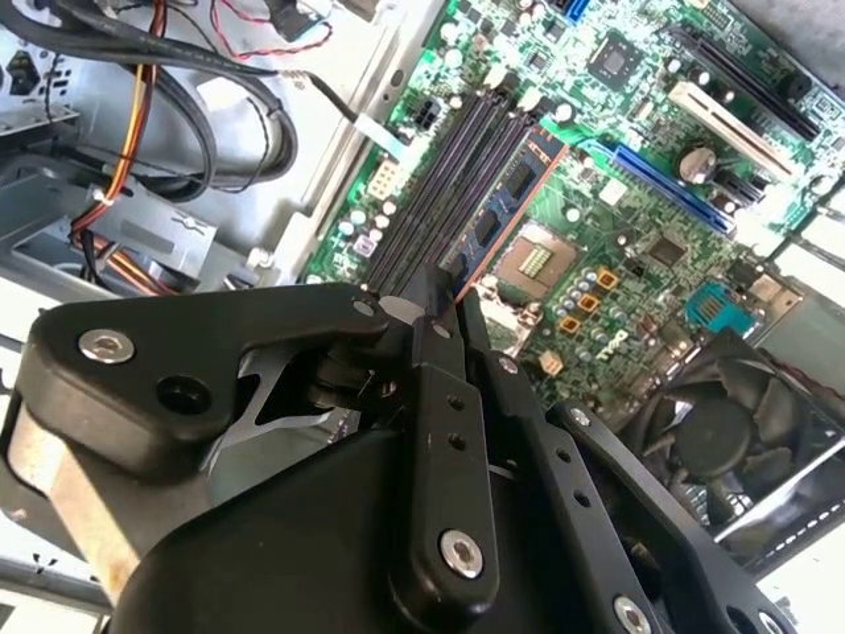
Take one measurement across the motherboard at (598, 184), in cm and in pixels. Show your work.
True size ≈ 24.2 cm
Opposite edges: (407, 88), (775, 273)
Apparent size = sqrt((775 - 407)^2 + (273 - 88)^2) = 412 px
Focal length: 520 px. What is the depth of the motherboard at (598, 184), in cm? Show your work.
Depth = focal length * true size / apparent size = 520 * 24.2 / 412 = 30.5 cm
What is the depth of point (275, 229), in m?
0.320
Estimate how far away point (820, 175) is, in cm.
29.9
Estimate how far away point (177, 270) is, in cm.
27.0
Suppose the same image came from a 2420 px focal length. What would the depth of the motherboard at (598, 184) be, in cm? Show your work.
Depth = focal length * true size / apparent size = 2420 * 24.2 / 412 = 142.1 cm
